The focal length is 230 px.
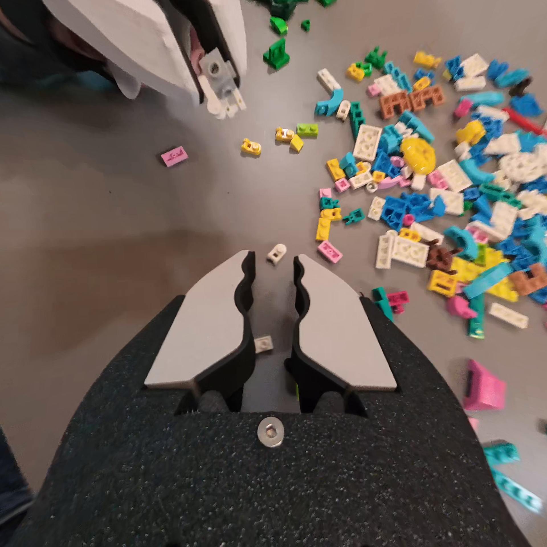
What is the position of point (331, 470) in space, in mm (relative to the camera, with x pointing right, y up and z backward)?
(11, -38, -44)

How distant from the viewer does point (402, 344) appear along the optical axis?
2.90 inches

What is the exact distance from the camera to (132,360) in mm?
68

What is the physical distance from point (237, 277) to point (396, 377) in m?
0.070

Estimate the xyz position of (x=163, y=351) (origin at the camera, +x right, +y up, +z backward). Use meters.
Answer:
(-0.034, -0.024, -0.071)

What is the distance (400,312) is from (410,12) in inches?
11.04

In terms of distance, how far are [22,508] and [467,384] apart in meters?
0.341

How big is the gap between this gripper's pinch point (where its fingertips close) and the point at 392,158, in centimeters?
11.9

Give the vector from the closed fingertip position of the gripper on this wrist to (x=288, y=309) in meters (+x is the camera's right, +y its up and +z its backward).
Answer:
(0.009, -0.034, -0.008)

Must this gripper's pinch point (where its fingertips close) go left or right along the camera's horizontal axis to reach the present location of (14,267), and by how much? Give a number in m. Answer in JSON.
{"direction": "left", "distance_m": 0.163}

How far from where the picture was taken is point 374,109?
18.9cm

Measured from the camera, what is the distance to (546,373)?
153 mm

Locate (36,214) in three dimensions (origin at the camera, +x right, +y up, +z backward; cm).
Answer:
(-15.7, 3.9, -15.2)

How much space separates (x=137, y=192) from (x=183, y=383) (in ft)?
0.486

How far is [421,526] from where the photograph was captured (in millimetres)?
38

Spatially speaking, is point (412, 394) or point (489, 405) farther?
point (489, 405)

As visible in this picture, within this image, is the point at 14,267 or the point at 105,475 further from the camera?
the point at 14,267

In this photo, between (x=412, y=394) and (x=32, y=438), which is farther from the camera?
(x=32, y=438)

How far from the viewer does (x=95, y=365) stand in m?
0.137

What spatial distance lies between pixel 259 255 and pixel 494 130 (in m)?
0.211

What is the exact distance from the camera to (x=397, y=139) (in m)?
0.175

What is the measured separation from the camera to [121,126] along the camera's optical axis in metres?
0.169

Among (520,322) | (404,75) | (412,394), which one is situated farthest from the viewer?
(404,75)

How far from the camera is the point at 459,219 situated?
0.173m

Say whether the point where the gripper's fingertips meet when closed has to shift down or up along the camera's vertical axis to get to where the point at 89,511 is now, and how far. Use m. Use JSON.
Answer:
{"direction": "down", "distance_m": 0.050}

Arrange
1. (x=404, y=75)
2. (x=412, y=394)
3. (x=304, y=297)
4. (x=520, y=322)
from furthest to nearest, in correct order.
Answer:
(x=404, y=75) > (x=520, y=322) > (x=304, y=297) > (x=412, y=394)

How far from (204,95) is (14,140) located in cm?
17.5
